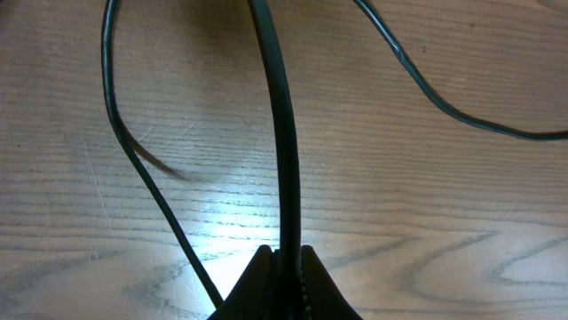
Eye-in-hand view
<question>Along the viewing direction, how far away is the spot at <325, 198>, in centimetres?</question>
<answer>Measured from the camera, the spot at <325, 198> is 20.9 centimetres away.</answer>
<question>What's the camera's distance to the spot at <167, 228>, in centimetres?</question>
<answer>The range from the camera to the spot at <167, 228> is 19.0 centimetres.</answer>
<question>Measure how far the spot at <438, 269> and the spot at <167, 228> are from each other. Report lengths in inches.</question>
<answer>The Euclidean distance from the spot at <438, 269> to the spot at <167, 228> measures 9.1 inches.</answer>
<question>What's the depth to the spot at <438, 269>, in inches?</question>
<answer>The spot at <438, 269> appears at a camera distance of 10.1 inches.</answer>
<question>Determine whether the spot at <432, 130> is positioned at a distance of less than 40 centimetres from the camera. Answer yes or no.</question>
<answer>Yes.</answer>
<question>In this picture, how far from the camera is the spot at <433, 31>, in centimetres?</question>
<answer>The camera sees the spot at <433, 31> at a depth of 19.0 centimetres.</answer>
